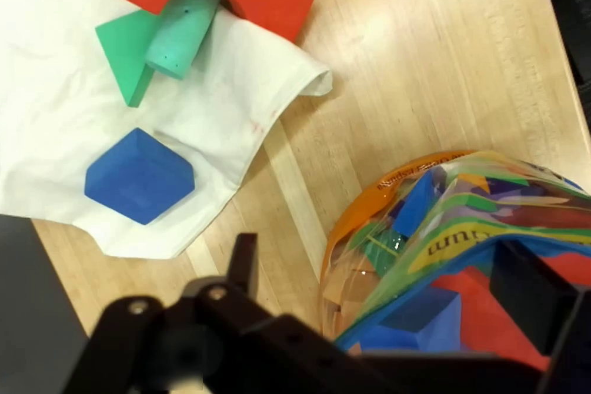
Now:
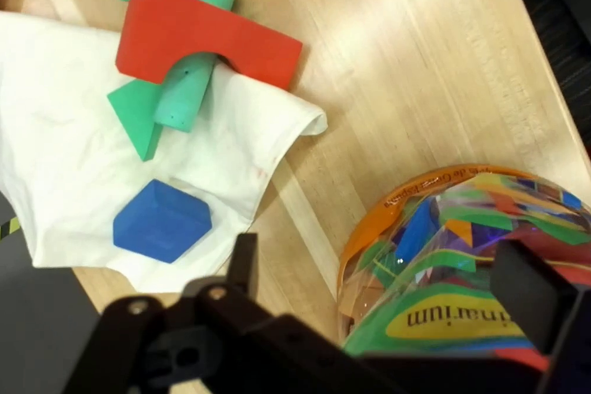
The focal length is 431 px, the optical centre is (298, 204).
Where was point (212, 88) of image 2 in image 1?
[212, 35]
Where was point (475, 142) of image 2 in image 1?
[481, 123]
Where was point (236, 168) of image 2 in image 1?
[229, 123]
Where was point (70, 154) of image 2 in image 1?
[46, 92]
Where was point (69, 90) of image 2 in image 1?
[52, 22]
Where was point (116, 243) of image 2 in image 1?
[87, 196]
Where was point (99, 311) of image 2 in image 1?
[61, 276]
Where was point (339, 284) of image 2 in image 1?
[325, 265]
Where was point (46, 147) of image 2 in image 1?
[19, 81]
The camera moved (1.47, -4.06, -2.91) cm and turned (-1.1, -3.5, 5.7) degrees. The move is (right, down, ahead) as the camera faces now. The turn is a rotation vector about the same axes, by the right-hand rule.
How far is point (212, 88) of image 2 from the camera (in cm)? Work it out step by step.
Match in image 1: (212, 35)
Lens distortion: small
Corrected for the turn = (212, 35) rotated by (1.1, 3.5, -5.7) degrees = (222, 35)
Disparity in y = 35 - 88 = -53 px
Pixels from centre = 35 - 204 = -169 px
Depth = (focal length · move down - pixels from centre · move ahead) / disparity = (431 · (-4.06) - (-169) · (-2.91)) / (-53) = (-1749.86 - 491.79) / (-53) = -2241.65 / (-53) = 42.3 cm
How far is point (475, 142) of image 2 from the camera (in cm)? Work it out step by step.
Match in image 1: (481, 123)
Lens distortion: small
Corrected for the turn = (481, 123) rotated by (1.1, 3.5, -5.7) degrees = (504, 92)
Disparity in y = 92 - 142 = -50 px
Pixels from centre = 92 - 204 = -112 px
Depth = (focal length · move down - pixels from centre · move ahead) / disparity = (431 · (-4.06) - (-112) · (-2.91)) / (-50) = (-1749.86 - 325.92) / (-50) = -2075.78 / (-50) = 41.5 cm
